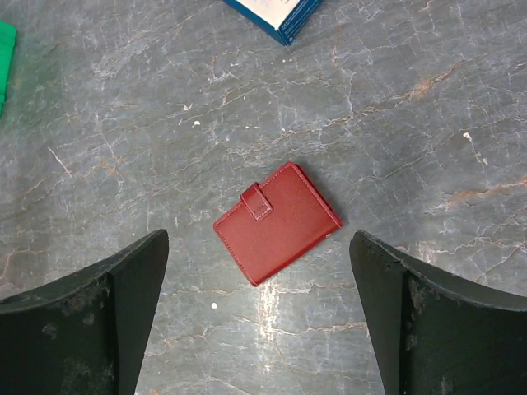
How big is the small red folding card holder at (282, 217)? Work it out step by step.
Physical size ≈ 10.4 cm
Edge pixels: (231, 253), (317, 191)
Apparent size = √((317 - 231)² + (253 - 191)²) = 106 px
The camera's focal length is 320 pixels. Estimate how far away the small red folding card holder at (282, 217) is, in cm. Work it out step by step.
Distance = focal length · physical size / apparent size = 320 · 10.4 / 106 = 31.4 cm
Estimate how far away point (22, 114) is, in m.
0.492
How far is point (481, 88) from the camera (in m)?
0.264
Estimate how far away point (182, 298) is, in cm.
36.2
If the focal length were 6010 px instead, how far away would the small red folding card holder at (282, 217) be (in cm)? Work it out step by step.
Distance = focal length · physical size / apparent size = 6010 · 10.4 / 106 = 589.7 cm
